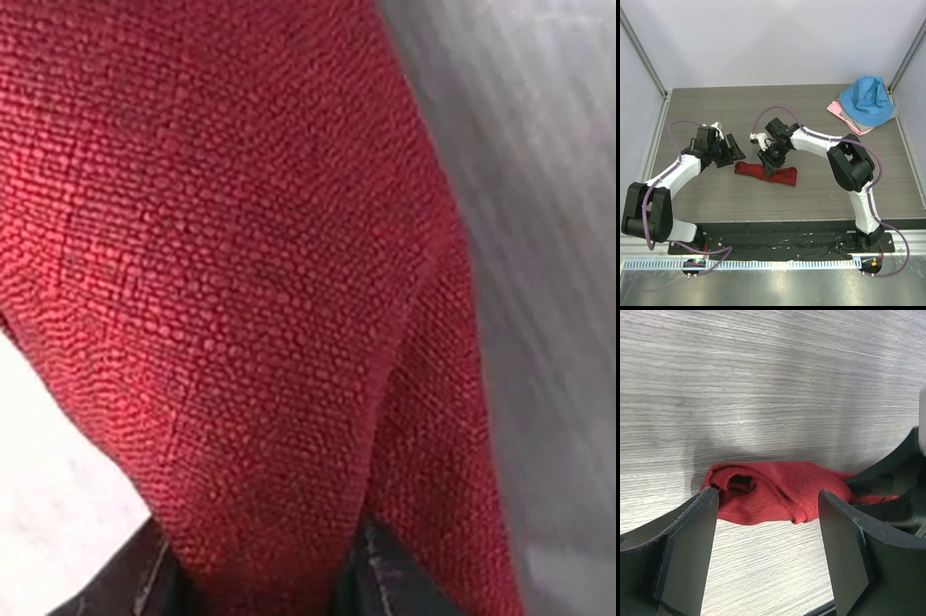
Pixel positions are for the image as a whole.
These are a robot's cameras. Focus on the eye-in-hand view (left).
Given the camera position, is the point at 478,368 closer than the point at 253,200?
No

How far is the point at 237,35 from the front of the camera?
0.104 m

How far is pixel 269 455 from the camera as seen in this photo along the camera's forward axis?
10.7cm

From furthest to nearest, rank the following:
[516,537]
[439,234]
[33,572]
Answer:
[33,572], [516,537], [439,234]

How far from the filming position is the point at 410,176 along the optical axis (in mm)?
117

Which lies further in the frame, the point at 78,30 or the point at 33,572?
the point at 33,572

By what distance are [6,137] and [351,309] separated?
0.038 m

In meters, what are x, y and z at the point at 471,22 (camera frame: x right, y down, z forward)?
(0.020, -0.034, 0.129)

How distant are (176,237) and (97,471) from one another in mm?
87

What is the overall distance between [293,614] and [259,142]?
0.169 feet

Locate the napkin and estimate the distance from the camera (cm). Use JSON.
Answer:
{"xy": [237, 359], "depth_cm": 10.4}

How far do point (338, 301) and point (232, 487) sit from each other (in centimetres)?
2.2

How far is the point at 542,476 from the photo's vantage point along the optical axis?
14.3cm

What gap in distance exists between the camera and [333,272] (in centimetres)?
10.7

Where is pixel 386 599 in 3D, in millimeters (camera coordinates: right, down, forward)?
(8, 29, 103)

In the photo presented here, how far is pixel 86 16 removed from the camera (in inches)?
3.86

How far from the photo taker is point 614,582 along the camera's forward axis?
0.143m

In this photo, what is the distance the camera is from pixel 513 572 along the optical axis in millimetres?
149
